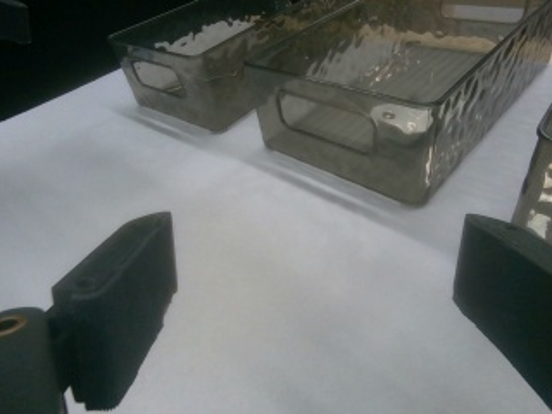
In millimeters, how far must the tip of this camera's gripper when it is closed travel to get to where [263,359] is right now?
106

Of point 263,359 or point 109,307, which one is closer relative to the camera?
point 109,307

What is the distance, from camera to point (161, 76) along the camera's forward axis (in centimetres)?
36.4

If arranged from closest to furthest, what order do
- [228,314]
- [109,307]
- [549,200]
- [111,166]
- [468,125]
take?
[109,307] → [549,200] → [228,314] → [468,125] → [111,166]

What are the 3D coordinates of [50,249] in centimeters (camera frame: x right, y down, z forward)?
(-16.7, 3.1, 27.9)

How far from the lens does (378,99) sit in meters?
0.212

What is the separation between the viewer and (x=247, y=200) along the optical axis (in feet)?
0.925

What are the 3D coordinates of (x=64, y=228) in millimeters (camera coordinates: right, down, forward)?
(-165, 17, 294)

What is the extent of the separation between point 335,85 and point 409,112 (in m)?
0.050

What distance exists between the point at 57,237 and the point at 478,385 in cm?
29.0

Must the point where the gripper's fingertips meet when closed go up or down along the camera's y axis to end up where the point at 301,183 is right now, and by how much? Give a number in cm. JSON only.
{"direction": "up", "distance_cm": 2.4}

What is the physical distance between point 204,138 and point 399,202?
0.639 feet

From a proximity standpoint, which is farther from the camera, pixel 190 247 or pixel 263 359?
pixel 190 247

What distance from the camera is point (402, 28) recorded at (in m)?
0.423

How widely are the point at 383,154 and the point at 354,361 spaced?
0.408 ft

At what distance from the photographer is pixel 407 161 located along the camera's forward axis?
0.226 metres

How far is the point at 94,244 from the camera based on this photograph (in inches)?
10.83

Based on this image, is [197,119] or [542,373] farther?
[197,119]

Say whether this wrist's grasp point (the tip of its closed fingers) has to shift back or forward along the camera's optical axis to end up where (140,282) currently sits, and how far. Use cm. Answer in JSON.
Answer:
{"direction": "back", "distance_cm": 3.7}

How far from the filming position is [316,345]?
7.49 inches

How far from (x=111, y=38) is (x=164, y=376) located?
345 mm

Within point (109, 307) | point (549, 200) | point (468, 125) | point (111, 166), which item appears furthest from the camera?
point (111, 166)

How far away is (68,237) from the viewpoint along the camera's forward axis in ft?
0.936

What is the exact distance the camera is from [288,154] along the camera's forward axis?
310 mm

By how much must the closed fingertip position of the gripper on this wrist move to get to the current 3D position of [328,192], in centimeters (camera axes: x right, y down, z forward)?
(2.8, -1.7, 16.2)

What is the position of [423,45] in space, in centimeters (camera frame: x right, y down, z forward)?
(17.1, -18.7, 43.0)

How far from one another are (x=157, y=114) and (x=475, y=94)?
31.2 cm
